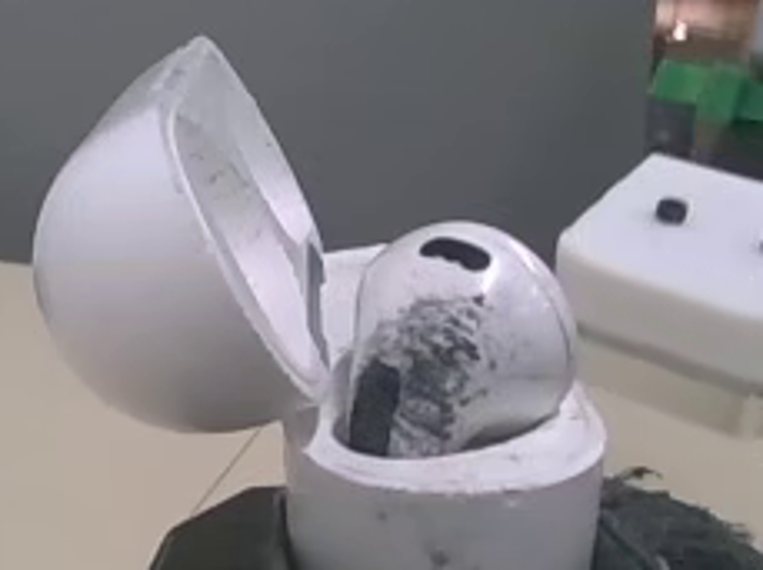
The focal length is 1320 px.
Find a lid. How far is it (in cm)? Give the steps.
Pixel: (178, 255)
Edges: (104, 118), (257, 425)
Size in pixels = √((257 − 104)² + (425 − 118)²) = 343 px
Real size ≈ 2.1 cm
Distance from the camera = focal length × real size / size in pixels = 1320 × 2.1 / 343 = 8.1 cm
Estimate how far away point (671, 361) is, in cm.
21.4
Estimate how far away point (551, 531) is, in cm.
7.8
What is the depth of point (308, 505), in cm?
8.0
